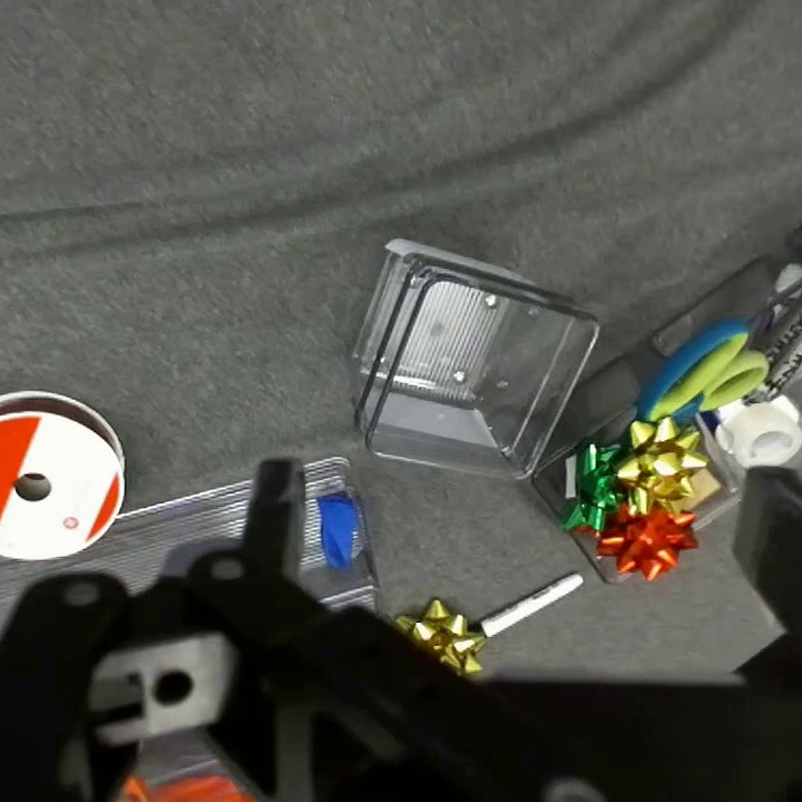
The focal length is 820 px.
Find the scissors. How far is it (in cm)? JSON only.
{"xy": [715, 371], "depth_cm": 51.4}
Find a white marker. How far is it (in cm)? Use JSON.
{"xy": [502, 619], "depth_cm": 65.7}
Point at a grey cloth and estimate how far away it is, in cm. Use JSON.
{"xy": [131, 174], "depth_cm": 43.4}
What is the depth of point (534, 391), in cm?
52.6
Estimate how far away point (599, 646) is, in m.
0.714
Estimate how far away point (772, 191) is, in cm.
53.8
